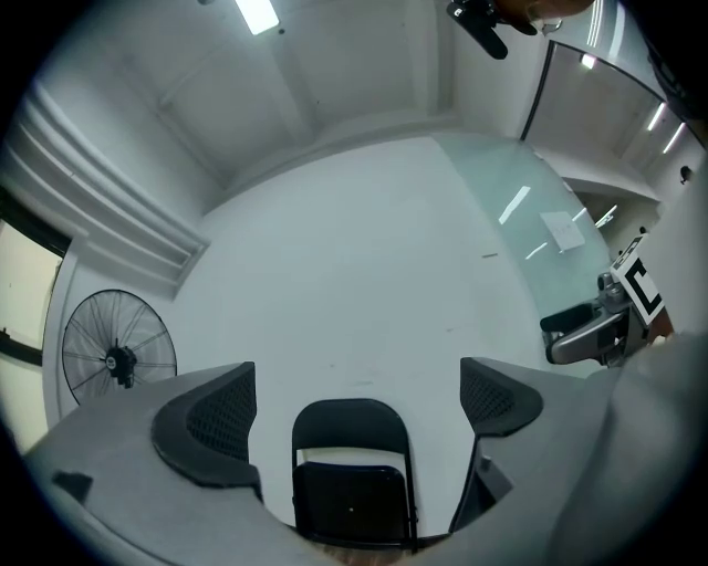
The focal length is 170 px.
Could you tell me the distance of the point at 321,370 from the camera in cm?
64.0

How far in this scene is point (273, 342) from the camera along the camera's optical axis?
727 millimetres

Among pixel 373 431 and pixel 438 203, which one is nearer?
pixel 373 431

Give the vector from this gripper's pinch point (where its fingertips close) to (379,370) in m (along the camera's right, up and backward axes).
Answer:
(0.079, -0.292, -0.488)

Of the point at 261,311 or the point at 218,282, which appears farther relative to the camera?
the point at 218,282

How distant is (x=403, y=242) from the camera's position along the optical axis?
771 mm

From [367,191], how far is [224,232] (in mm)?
1193

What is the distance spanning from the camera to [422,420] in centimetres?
49.4

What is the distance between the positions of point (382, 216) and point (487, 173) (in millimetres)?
801

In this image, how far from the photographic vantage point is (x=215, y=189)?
1529 mm

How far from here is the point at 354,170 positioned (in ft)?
3.425

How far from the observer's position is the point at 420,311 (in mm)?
647

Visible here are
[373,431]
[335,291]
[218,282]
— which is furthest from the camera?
[218,282]

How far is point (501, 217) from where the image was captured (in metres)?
0.702

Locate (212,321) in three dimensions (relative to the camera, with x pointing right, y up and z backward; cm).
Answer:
(-91.6, -25.2, -85.6)

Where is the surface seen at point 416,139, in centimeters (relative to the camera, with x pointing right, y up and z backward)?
(47.4, 114.0, -106.3)

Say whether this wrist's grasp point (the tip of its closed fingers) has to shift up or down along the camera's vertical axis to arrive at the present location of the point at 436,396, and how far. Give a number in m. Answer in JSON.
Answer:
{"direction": "down", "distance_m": 0.375}

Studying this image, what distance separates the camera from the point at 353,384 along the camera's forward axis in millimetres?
598

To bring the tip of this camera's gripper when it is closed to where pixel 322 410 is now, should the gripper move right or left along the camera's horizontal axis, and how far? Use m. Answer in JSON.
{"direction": "left", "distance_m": 0.143}

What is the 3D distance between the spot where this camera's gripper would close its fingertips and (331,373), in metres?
0.622

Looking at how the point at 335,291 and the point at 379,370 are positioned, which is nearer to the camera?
the point at 379,370

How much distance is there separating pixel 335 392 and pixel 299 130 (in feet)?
7.408

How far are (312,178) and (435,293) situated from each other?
114.6cm

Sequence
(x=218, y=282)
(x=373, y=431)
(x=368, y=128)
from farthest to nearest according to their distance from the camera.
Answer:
(x=368, y=128)
(x=218, y=282)
(x=373, y=431)

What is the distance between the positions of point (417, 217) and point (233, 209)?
1519 mm

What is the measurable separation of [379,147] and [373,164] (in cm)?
24.8

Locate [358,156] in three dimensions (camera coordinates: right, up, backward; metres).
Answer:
(0.013, 0.960, -1.107)
